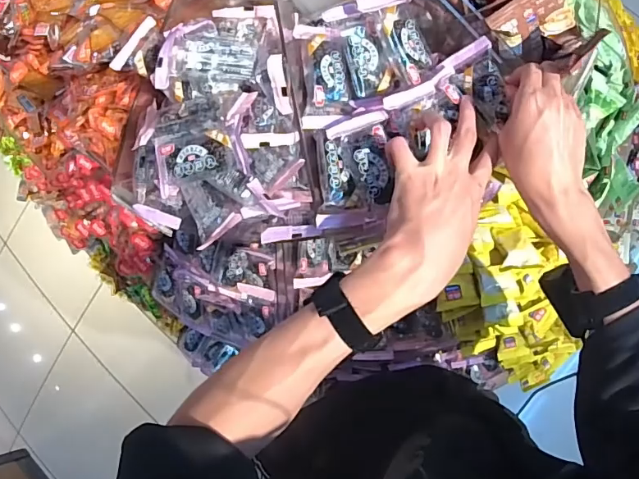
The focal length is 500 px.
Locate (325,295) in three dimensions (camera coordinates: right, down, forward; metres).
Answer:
(0.004, 0.043, 0.382)

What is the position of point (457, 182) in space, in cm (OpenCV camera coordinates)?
(11.6, -5.0, 41.3)

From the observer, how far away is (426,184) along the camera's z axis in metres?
0.409

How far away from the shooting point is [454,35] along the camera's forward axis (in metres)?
0.519

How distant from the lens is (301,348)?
371 millimetres

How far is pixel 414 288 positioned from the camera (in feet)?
1.251

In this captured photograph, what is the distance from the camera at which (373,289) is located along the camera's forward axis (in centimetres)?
37.9

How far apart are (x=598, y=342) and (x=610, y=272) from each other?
0.064 meters

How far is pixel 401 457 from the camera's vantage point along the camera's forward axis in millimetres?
380

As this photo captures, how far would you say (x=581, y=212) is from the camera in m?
0.387

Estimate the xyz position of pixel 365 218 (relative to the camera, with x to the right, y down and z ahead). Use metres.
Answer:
(0.044, -0.020, 0.479)

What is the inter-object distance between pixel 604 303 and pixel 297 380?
0.867 ft

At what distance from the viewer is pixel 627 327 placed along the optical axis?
361mm

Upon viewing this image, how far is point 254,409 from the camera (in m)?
0.363

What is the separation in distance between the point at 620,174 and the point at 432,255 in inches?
18.16
